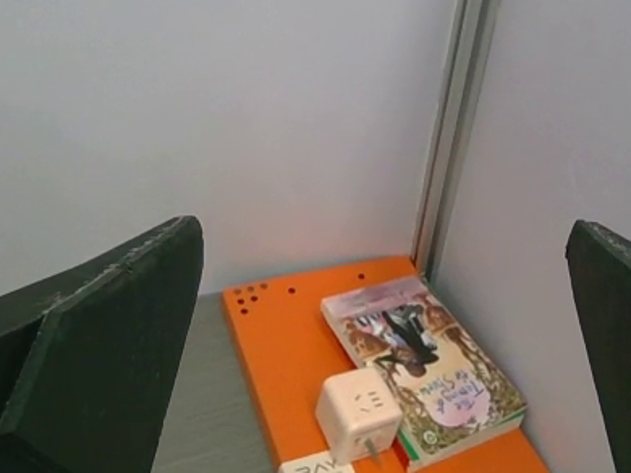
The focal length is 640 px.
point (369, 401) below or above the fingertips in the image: Below.
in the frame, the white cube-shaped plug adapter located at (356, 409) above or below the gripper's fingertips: Below.
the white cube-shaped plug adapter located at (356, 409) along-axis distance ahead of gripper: 10.4 cm.
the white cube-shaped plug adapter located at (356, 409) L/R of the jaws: Left.
